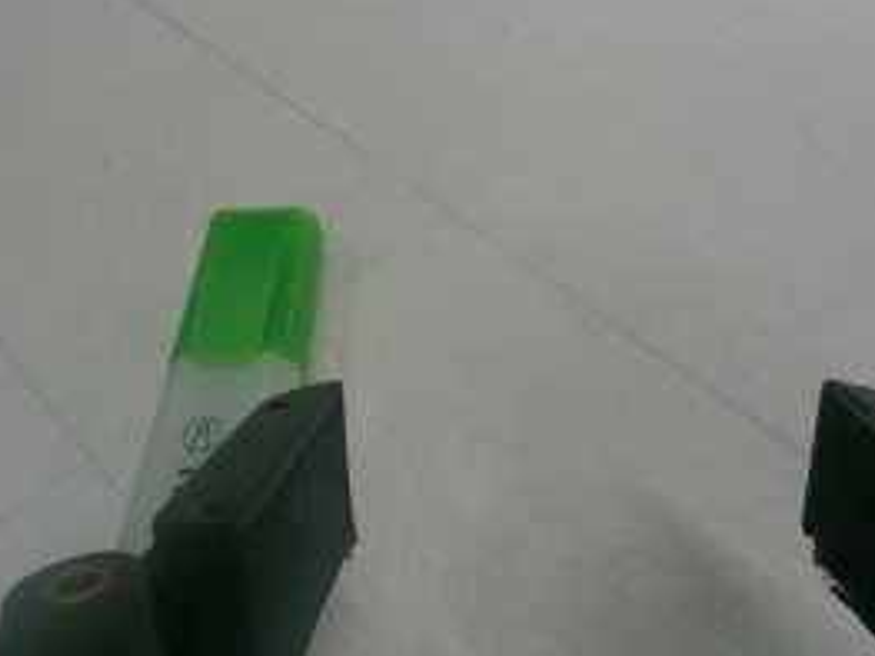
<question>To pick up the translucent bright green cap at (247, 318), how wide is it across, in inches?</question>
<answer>about 0.9 inches</answer>
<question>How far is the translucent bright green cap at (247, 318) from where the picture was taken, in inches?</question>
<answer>about 5.4 inches</answer>
